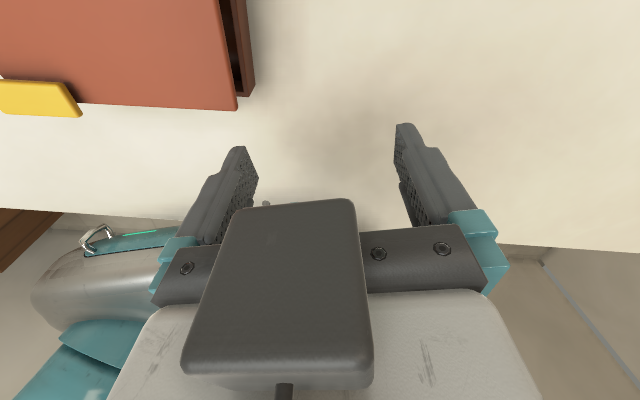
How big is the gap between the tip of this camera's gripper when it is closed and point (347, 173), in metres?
0.11

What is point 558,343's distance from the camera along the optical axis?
1.37 m

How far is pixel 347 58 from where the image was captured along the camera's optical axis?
0.18m

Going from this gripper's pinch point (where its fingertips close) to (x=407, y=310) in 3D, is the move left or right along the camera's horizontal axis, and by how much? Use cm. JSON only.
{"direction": "right", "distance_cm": 2.0}

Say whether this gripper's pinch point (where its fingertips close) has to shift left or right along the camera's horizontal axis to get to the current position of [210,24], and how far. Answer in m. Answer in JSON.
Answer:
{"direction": "left", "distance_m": 0.058}

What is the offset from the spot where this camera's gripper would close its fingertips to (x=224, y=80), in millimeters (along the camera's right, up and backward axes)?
(-59, 41, 14)

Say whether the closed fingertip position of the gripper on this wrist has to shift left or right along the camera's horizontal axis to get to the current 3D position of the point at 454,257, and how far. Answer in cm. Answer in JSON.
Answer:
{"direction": "right", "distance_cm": 3.6}

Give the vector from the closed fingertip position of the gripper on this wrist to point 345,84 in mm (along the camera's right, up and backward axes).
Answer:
(21, 67, -42)

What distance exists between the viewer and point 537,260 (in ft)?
6.03

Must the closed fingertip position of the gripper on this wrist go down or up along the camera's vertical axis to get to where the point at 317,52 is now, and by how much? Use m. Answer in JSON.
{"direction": "up", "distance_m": 0.083}

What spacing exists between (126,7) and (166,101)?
47 mm

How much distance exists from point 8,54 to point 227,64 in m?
0.12

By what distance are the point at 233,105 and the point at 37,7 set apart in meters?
0.10

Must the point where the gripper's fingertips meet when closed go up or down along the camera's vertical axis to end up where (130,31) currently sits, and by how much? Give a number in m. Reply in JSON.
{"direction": "up", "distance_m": 0.058}

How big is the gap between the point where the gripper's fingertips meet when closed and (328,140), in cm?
8.4

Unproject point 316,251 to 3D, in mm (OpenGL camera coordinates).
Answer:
(-1, -10, -47)

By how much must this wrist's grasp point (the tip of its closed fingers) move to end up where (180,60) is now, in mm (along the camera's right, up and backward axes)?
(-80, 49, 22)

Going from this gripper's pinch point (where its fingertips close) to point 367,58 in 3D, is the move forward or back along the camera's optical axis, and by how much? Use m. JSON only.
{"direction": "forward", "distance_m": 0.029}

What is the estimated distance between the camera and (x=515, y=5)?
16.4 centimetres

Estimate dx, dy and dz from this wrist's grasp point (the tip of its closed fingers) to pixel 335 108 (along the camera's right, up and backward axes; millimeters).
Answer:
(13, 52, -56)
